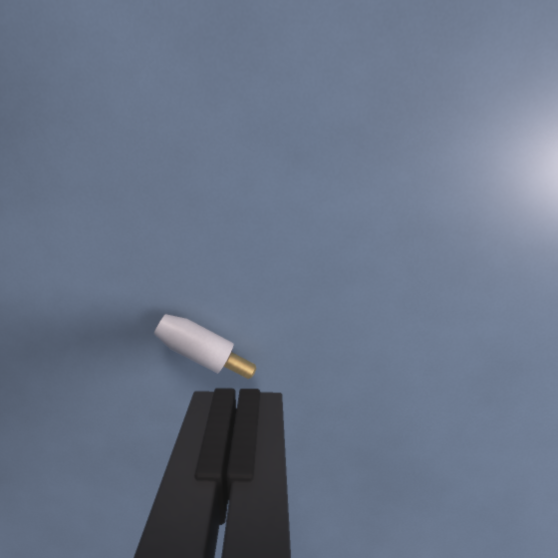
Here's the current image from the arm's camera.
Estimate the camera's range to the plug near column 201, row 346. Report lengths in inches. Leave out the unit.
4.7
Find the depth of point column 555, row 285. Report lengths in inches. Leave out the unit.
4.6
How far is the plug near column 201, row 346 to point column 489, row 118 in inches? Leave out the unit.
4.2
Which one is more in the foreground, point column 391, row 17 or point column 457, row 477?
point column 391, row 17
From the camera, how far is point column 489, row 118 in inches? Leave out the unit.
3.9
Estimate the camera's range to point column 467, row 310. Report lengths in inches. Leave out the unit.
4.8
Guess how far point column 474, row 418 is from the lens. Report lengths in inches. Leave out the unit.
5.4
does point column 182, row 238 exceed 6 in in distance from the camera
Write 1 for yes and 0 for no.
0
